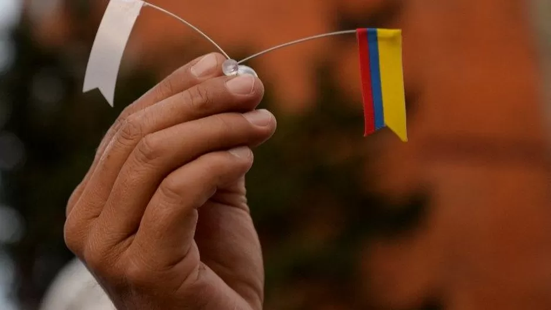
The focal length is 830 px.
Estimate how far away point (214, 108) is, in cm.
33.3
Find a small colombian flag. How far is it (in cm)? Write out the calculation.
Position in the image: (382, 80)
Edge pixels: (376, 29), (403, 141)
Size in the image = sqrt((403 - 376)^2 + (141 - 29)^2) = 115 px
True size: about 4.6 cm
Depth = focal length * true size / size in the image = 830 * 4.6 / 115 = 33.2 cm
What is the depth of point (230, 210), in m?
0.416
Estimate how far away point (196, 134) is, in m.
0.327
